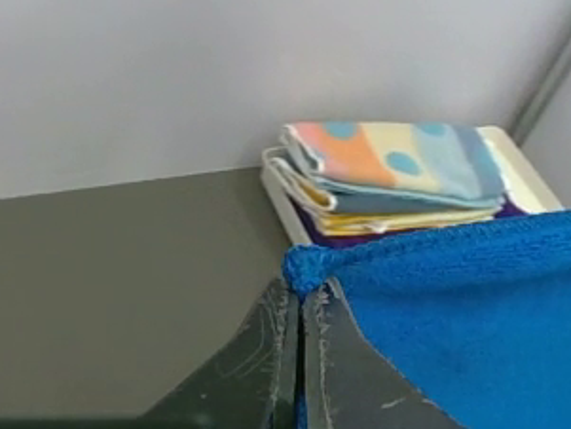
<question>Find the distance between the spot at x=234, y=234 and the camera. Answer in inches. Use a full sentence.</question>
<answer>The distance from the camera to the spot at x=234, y=234 is 34.2 in.</answer>
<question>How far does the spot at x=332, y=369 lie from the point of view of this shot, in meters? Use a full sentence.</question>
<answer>The estimated depth of the spot at x=332, y=369 from the camera is 0.095 m.</answer>
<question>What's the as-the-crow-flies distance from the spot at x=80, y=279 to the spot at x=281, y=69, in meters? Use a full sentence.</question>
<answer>The segment joining the spot at x=80, y=279 and the spot at x=281, y=69 has a length of 0.321 m.</answer>
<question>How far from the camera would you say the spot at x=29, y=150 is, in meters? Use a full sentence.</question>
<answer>From the lens, the spot at x=29, y=150 is about 0.785 m away.</answer>
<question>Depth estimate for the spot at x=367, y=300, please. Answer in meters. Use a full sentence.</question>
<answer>The spot at x=367, y=300 lies at roughly 0.162 m from the camera.</answer>
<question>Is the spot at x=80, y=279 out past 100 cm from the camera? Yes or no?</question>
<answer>no</answer>
